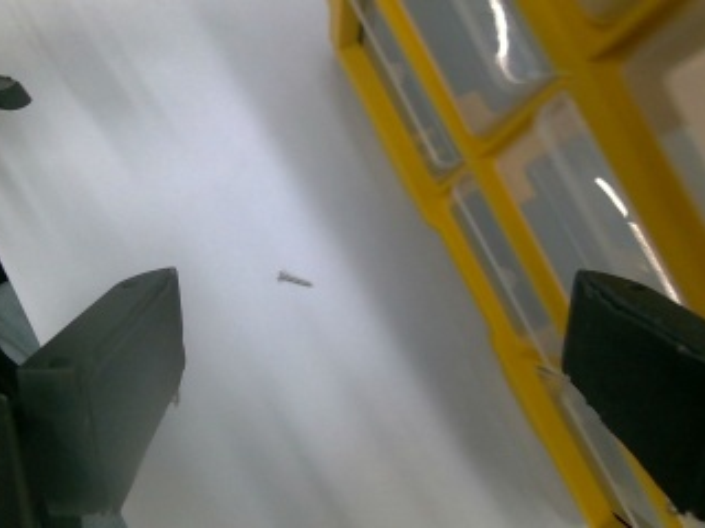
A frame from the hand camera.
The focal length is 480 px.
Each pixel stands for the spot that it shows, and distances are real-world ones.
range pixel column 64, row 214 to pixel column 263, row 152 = 5.9 inches.
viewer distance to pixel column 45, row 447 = 2.4 inches.
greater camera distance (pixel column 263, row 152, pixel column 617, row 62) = Pixel column 263, row 152.
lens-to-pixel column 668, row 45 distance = 4.5 inches.
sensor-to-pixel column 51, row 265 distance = 12.9 inches.
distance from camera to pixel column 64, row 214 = 13.1 inches.
